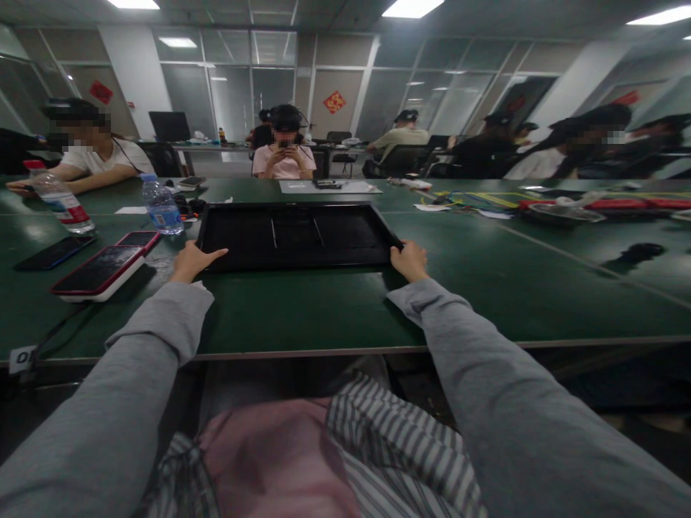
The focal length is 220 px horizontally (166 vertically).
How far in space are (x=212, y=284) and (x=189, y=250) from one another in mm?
108

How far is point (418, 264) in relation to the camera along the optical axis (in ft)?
1.64

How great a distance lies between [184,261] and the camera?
14.36 inches

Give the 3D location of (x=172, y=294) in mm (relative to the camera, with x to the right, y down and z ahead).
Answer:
(-255, 72, 274)

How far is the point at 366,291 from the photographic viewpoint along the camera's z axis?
44.6cm

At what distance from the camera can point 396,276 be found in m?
0.51

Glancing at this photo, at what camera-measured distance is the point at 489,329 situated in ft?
1.17

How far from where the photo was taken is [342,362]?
52.3cm

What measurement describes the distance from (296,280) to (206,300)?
6.91 inches

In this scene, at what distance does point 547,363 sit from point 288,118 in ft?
5.89

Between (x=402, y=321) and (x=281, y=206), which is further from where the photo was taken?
(x=281, y=206)

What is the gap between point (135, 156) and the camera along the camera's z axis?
37.68 inches

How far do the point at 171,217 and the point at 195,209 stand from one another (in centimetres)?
20.2

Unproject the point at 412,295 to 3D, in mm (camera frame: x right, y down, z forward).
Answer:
(101, 81, 418)

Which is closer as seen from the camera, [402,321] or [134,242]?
[402,321]

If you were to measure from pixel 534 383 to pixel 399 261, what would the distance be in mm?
280

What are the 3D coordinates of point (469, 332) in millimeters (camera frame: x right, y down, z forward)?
(150, 126, 350)

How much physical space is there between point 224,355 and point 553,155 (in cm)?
277.4

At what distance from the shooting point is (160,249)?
453 millimetres

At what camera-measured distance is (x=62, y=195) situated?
1.297 ft
